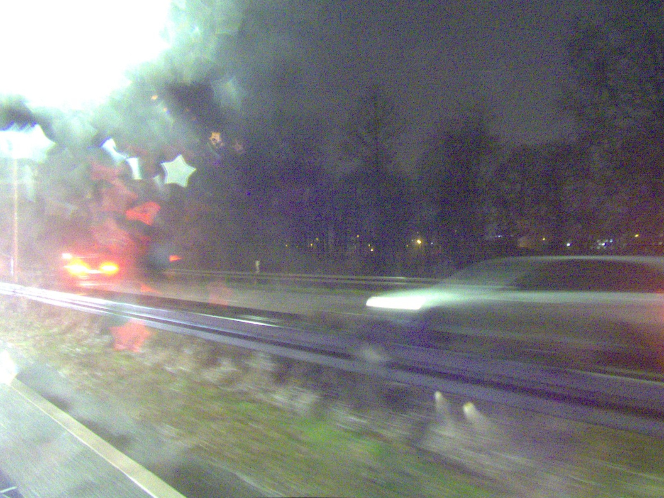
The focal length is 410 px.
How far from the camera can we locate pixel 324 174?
43408 mm

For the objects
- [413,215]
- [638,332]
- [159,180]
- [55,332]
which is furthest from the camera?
[159,180]

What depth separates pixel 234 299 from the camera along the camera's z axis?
14.6 metres

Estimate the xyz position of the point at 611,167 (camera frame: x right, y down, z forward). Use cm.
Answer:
(1533, -438, 2397)

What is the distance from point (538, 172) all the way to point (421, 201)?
1622 cm

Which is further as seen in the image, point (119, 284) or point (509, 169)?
point (509, 169)

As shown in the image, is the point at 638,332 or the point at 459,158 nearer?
the point at 638,332

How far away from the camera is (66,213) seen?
39692 millimetres

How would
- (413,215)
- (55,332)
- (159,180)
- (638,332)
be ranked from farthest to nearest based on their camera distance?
(159,180) → (413,215) → (55,332) → (638,332)

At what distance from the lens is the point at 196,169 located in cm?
5535

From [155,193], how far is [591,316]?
177 feet

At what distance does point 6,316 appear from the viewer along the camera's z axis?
30.0 ft

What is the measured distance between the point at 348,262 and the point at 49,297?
18.0 m

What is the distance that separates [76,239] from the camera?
135 feet

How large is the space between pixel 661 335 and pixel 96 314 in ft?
25.2

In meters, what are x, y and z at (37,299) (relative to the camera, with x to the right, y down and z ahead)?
(-6.36, 1.06, 8.53)

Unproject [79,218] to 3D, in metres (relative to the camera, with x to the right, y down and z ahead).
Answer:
(-26.57, -3.07, 41.74)

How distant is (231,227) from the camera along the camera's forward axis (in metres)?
26.6

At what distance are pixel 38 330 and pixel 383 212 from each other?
34570mm

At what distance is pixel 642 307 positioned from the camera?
15.9 feet

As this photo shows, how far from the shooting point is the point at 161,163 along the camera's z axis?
66.0m

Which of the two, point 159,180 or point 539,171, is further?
point 159,180

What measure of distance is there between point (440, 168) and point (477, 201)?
3.77 m
